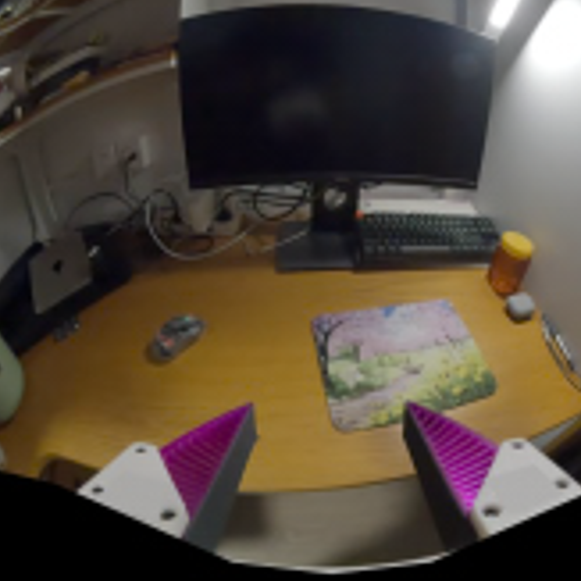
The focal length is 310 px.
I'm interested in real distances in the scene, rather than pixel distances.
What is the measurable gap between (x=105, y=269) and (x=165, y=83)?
459 millimetres

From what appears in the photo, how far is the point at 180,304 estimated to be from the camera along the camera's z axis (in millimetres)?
574

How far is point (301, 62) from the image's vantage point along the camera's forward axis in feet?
1.29

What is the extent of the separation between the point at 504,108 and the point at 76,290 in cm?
103.9

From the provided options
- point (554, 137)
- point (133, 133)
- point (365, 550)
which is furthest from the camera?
point (365, 550)

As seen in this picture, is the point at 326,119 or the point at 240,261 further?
the point at 240,261

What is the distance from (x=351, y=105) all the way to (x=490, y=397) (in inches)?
20.46

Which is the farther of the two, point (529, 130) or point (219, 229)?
point (219, 229)

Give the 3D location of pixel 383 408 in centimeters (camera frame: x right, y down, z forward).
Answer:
(12.5, 16.4, 39.7)

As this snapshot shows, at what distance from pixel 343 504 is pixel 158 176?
123.9cm

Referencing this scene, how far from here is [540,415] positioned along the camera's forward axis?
0.34 m

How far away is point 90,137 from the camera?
25.77 inches

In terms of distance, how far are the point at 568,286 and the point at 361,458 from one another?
0.49 m

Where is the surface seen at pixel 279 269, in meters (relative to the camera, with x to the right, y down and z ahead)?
(-0.022, -0.043, 0.629)

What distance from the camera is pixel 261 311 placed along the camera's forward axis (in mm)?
554

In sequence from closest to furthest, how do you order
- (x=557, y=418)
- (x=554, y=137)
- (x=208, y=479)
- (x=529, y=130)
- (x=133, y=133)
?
(x=208, y=479) → (x=557, y=418) → (x=554, y=137) → (x=529, y=130) → (x=133, y=133)

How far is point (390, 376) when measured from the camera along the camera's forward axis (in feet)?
1.43

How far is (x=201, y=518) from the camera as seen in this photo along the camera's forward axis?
0.232 feet

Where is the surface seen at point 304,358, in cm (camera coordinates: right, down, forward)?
(2.0, 10.4, 47.4)

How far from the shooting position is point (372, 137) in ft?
1.56

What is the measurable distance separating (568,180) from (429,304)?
37.6cm

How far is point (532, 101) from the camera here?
39.3 centimetres

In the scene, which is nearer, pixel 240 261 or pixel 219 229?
pixel 240 261
